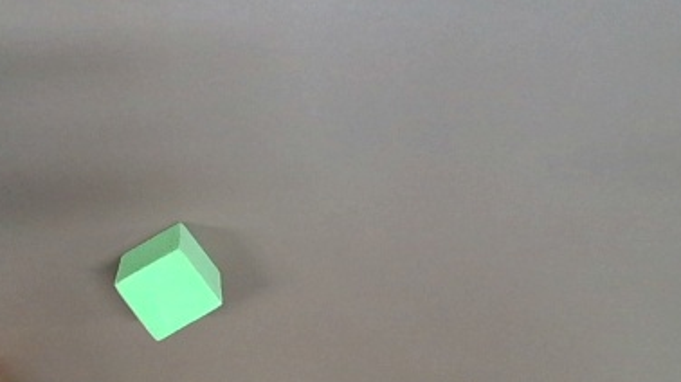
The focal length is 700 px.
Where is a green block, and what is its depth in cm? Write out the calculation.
Position in the image: (164, 278)
Opposite edges: (128, 305), (209, 258)
Size in pixels = √((209 − 128)² + (305 − 258)²) = 94 px
Actual size ≈ 7.4 cm
Distance from the camera = focal length × actual size / size in pixels = 700 × 7.4 / 94 = 55.1 cm
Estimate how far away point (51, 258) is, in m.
0.586
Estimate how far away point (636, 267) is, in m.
0.639
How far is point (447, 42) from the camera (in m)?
0.570
